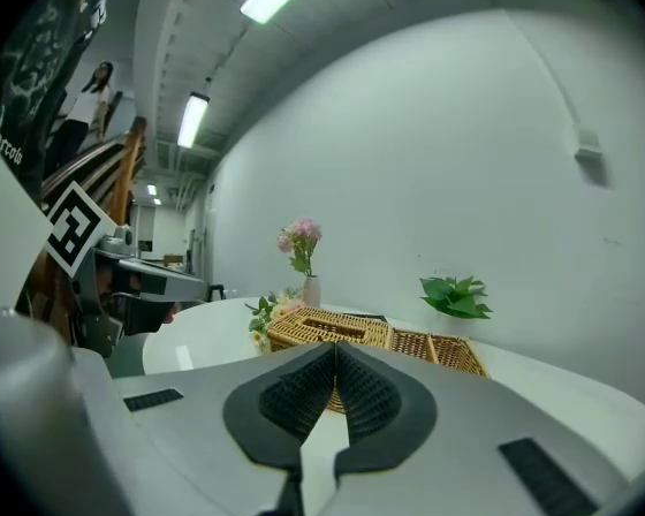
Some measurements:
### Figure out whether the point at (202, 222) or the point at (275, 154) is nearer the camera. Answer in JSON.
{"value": "point at (275, 154)"}

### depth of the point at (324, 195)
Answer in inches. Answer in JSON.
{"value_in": 31.2}

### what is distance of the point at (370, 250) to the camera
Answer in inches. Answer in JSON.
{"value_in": 24.6}

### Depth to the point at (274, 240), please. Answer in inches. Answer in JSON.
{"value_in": 43.6}

